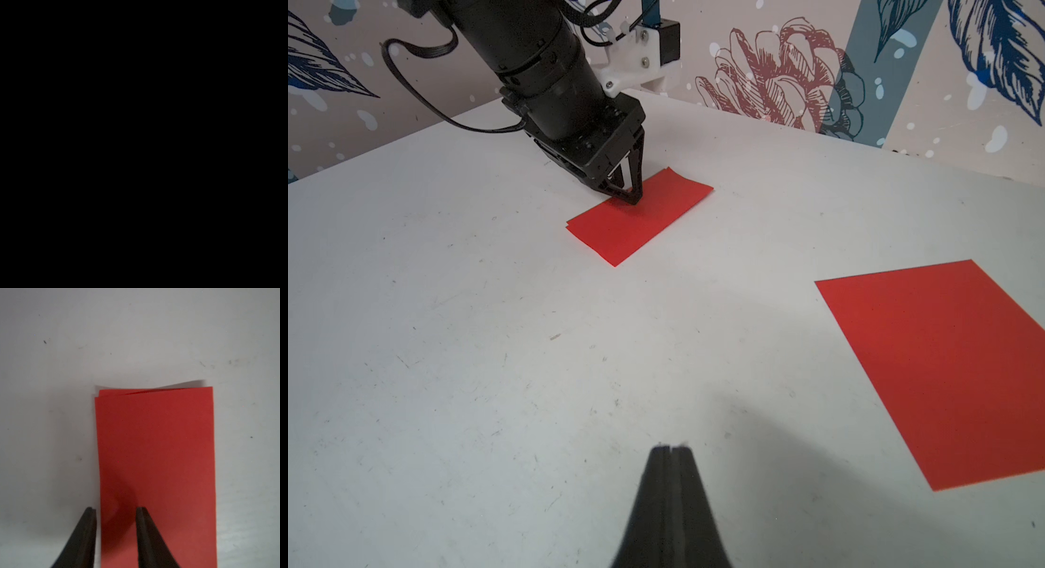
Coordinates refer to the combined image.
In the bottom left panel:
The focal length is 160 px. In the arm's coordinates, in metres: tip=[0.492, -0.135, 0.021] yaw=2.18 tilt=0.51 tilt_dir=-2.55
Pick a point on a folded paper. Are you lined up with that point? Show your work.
Folded paper: at (156, 469)
Going straight down, the gripper lands at: (117, 511)
Error right in the image ~ 0.024 m
Error up in the image ~ 0.024 m
Image right, in the arm's axes = (cos(yaw), sin(yaw)) = (cos(2.18), sin(2.18)) = (-0.572, 0.820)
Image up, in the arm's axes = (-sin(yaw), cos(yaw)) = (-0.820, -0.572)
Move = error right * image right + error up * image up = 0.024 * (-0.572, 0.820) + 0.024 * (-0.820, -0.572) = (-0.033, 0.006) m
New position = tip + move = (0.492, -0.135) + (-0.033, 0.006) = (0.459, -0.129) m
Length of the move = sqrt((-0.033)**2 + 0.006**2) = 0.034 m
Lined up (within 0.02 m)? 0.034 >= 0.02, so no
